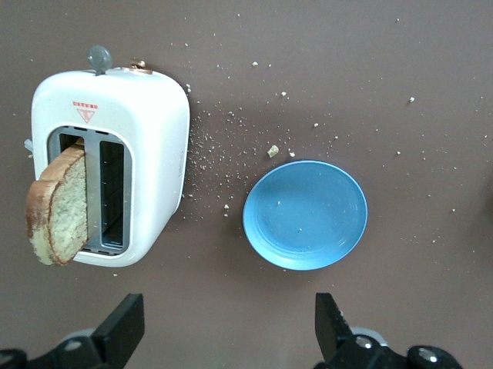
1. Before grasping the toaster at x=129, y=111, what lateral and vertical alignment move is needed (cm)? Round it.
left by 11 centimeters / up by 12 centimeters
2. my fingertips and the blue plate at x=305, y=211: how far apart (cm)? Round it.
34 centimeters
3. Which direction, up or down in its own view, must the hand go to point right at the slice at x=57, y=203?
up
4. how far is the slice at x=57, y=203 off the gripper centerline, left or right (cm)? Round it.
left by 16 centimeters
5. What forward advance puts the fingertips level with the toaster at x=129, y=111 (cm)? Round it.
13 centimeters
